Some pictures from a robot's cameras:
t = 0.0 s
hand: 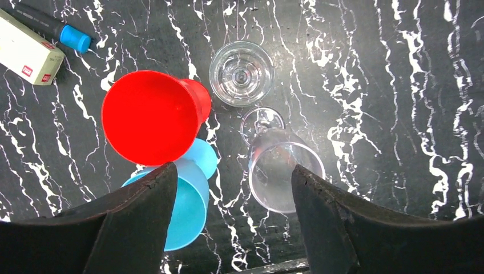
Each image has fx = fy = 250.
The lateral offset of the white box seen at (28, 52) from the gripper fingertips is 277 millimetres to the left.
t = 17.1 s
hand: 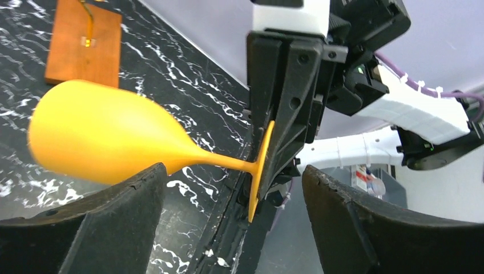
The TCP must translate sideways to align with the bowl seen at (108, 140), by 85 millimetres to the left.
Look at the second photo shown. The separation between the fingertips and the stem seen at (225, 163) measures 38 millimetres.
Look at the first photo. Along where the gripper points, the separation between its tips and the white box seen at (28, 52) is 215 millimetres.
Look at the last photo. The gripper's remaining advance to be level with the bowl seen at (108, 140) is 24 millimetres.
